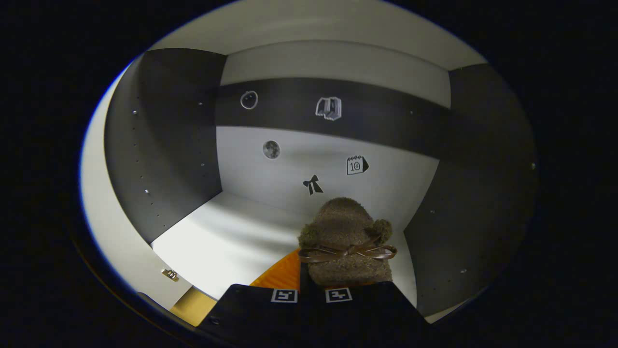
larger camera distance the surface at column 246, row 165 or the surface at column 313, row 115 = surface at column 246, row 165
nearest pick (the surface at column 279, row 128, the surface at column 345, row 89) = surface at column 345, row 89
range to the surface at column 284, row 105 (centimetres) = 25.2
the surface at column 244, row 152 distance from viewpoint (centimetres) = 31.2
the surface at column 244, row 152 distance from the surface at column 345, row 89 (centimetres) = 25.1
